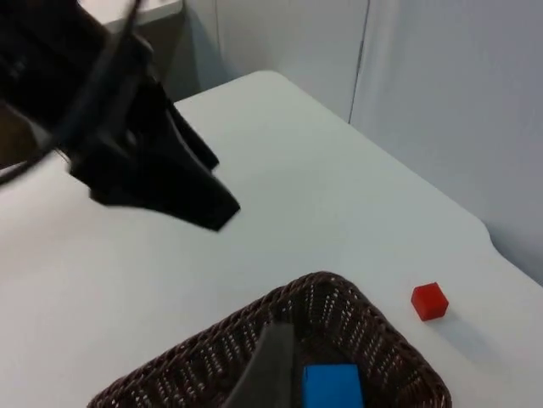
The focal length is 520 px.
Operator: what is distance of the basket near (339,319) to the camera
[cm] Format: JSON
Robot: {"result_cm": 55.2}
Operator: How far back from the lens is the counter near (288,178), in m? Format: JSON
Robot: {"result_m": 0.746}
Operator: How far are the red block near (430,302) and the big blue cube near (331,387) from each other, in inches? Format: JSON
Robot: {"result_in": 6.9}
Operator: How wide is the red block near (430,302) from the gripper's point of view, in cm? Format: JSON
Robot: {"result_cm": 3.9}
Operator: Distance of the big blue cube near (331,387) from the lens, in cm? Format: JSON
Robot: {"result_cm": 46.7}
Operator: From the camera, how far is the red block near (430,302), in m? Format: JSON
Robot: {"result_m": 0.576}
